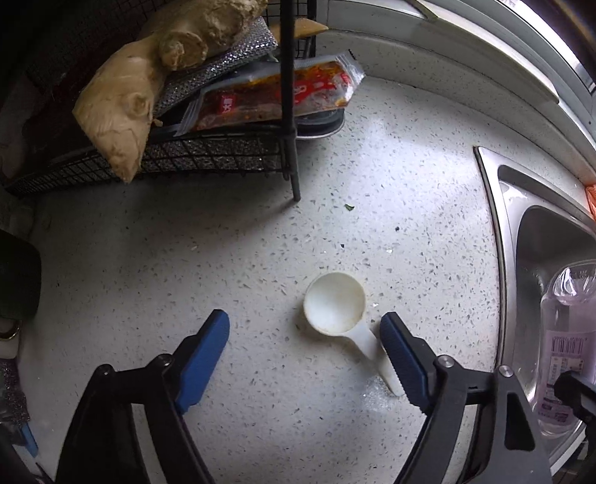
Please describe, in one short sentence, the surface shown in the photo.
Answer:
The surface is a light-coloured countertop with dark speckles.
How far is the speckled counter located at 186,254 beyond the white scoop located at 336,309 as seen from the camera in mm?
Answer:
~24 mm
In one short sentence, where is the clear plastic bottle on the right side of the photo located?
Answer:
The clear plastic bottle is in the metal sink.
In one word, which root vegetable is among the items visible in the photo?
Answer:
Ginger
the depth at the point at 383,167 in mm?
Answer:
~144 mm
